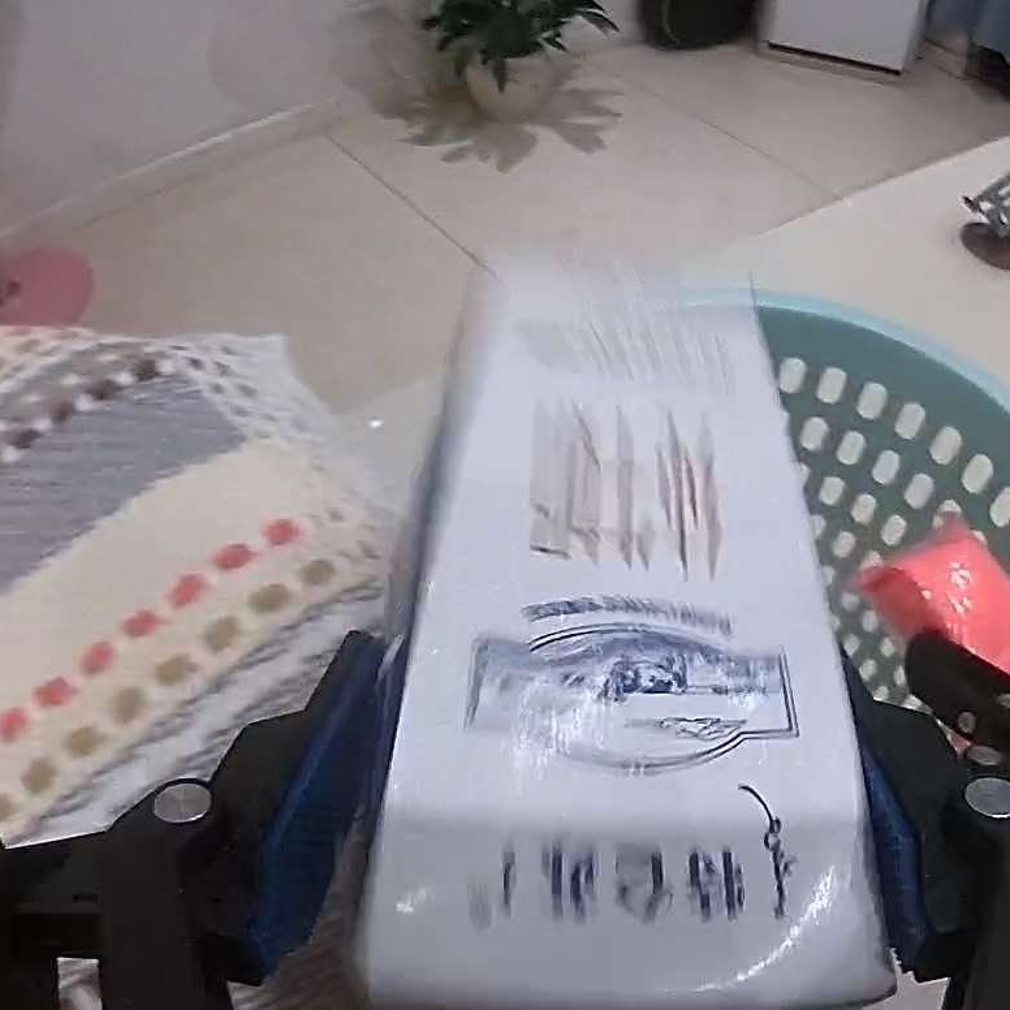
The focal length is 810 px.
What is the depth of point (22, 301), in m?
1.255
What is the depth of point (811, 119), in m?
1.964
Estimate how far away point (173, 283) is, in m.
1.353
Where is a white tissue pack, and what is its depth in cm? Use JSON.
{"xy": [620, 599], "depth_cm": 10.3}
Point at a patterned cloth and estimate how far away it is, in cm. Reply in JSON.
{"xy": [73, 521], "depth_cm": 15.1}
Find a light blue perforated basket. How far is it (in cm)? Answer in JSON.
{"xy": [932, 430], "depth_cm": 34.7}
